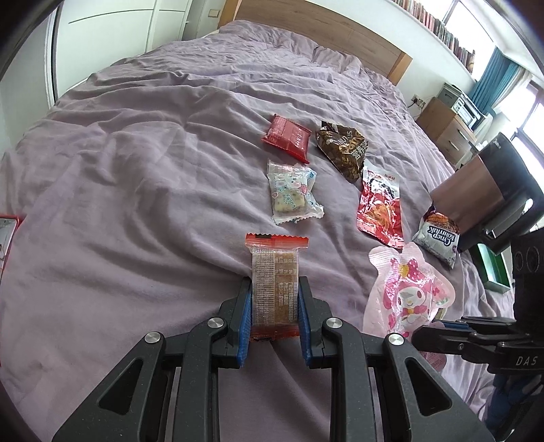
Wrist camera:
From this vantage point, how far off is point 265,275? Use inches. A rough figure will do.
From where the picture was taken, point 265,275 is about 4 in away.
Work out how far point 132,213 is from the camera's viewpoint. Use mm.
The depth of point 132,213 is 131 mm.
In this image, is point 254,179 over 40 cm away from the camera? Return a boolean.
false
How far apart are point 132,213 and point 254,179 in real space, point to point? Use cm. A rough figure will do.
Point 132,213 and point 254,179 sit about 11 cm from each other.
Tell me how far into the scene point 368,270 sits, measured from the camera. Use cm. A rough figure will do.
The distance between the lens and point 368,270 is 17 cm.
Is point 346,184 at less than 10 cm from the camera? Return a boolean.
false
